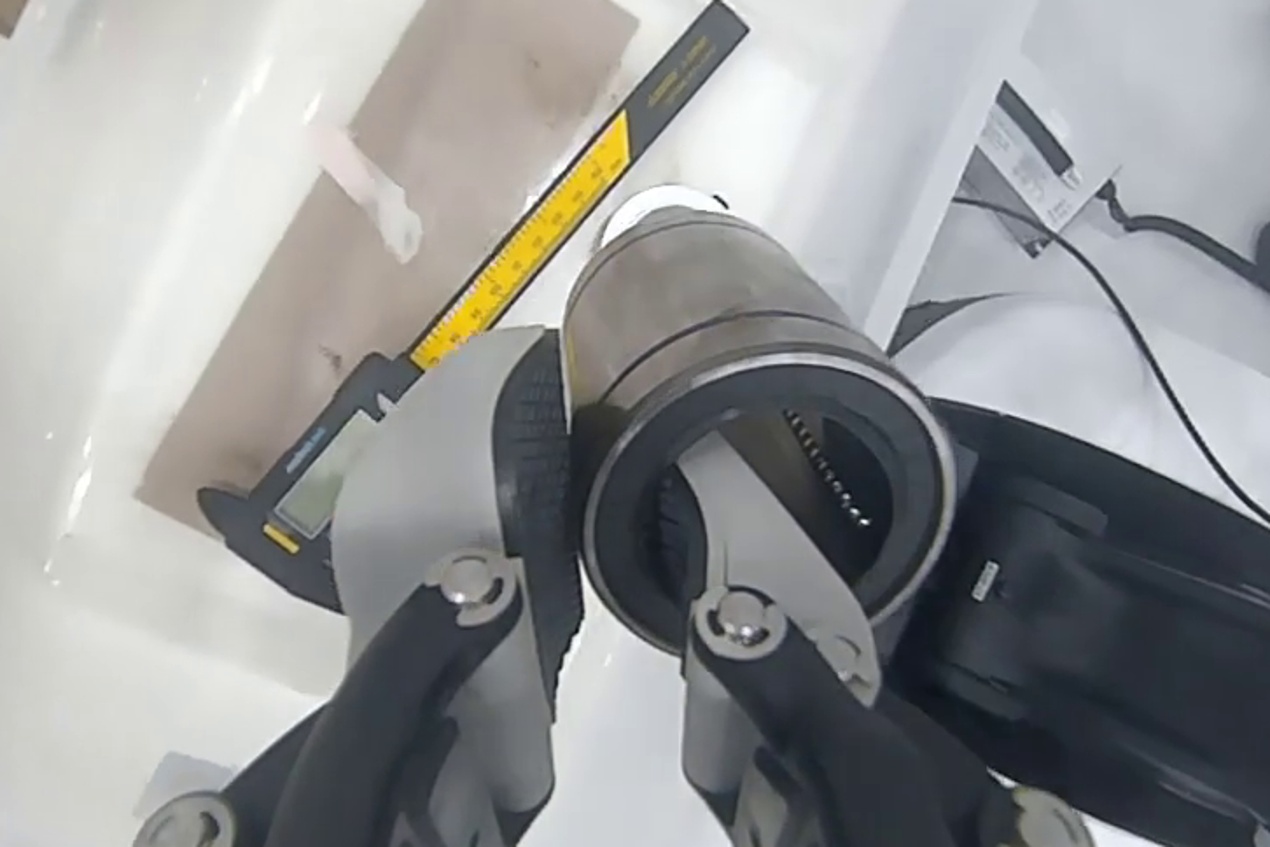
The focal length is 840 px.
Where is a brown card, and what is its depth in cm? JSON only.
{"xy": [494, 77], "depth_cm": 27.2}
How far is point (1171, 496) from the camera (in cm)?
75.3
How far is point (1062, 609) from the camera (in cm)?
79.5
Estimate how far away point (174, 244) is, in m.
0.258
